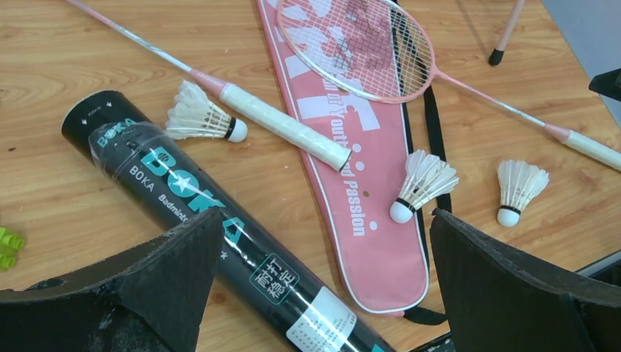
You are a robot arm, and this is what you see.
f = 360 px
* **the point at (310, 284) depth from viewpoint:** 324 millimeters
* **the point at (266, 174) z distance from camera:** 420 millimeters
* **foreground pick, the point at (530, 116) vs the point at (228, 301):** the point at (228, 301)
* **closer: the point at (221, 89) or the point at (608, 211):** the point at (221, 89)
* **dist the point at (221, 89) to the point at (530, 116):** 471 millimeters
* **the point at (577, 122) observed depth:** 611 millimeters
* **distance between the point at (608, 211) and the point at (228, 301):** 592 millimeters
